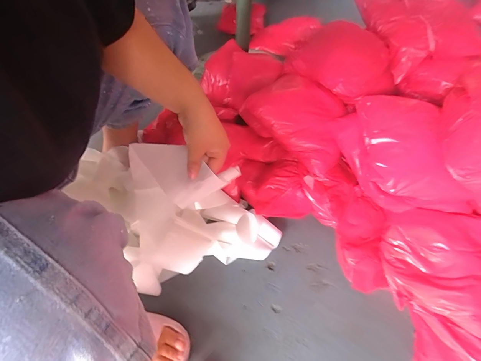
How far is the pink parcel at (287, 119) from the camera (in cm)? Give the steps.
Edge pixels: (249, 96), (338, 161)
True span ≈ 23.0 cm
Apparent span = √((338 − 249)² + (161 − 96)²) = 110 px
Focal length ≈ 270 px
Depth = focal length × true span / apparent span = 270 × 23.0 / 110 = 56.5 cm
